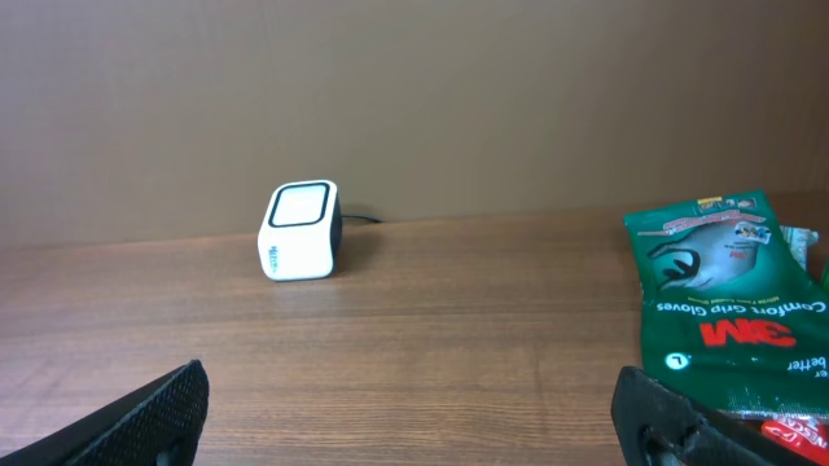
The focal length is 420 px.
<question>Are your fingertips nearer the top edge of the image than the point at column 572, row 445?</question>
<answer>Yes.</answer>
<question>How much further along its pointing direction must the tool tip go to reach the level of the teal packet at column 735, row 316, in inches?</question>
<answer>About 8.4 in.</answer>
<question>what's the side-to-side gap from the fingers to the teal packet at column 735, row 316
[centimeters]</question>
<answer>Right 26.7 cm.</answer>
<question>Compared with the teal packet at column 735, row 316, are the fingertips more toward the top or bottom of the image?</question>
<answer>Bottom.</answer>
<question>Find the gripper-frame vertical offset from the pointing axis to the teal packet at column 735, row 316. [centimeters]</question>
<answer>Down 13.6 cm.</answer>
